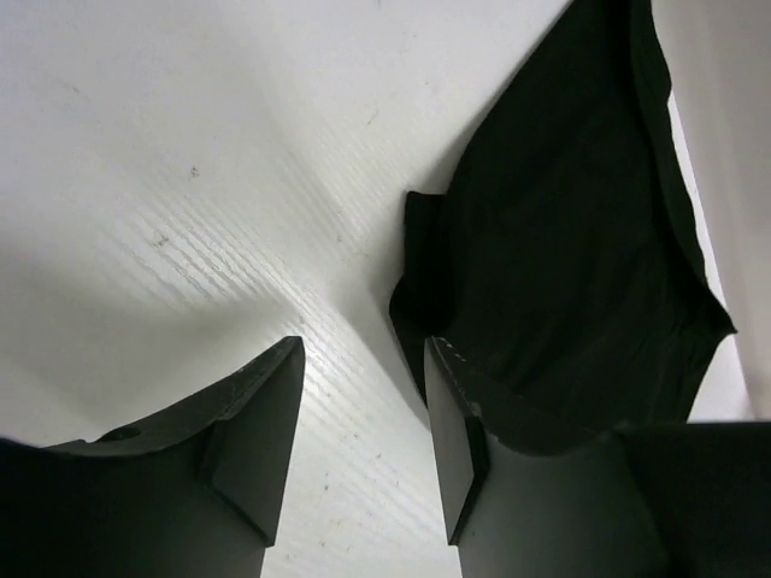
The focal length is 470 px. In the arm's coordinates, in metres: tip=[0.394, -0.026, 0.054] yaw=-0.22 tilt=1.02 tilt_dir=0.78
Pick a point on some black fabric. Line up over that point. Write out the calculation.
Black fabric: at (555, 264)
Where the gripper would land: (295, 333)
Offset right in the picture ≈ 0.180 m
Offset up in the picture ≈ 0.025 m
Picture right, in the arm's axes = (cos(yaw), sin(yaw)) = (cos(-0.22), sin(-0.22)) = (0.976, -0.218)
Picture up, in the arm's axes = (-sin(yaw), cos(yaw)) = (0.218, 0.976)
Move = offset right × picture right + offset up × picture up = 0.180 × (0.976, -0.218) + 0.025 × (0.218, 0.976) = (0.181, -0.015) m
Goal = tip + move = (0.394, -0.026) + (0.181, -0.015) = (0.575, -0.041) m
Distance to move = √(0.181² + (-0.015)²) = 0.182 m
Lined up before moving (within 0.02 m)? 0.182 ≥ 0.02, so no
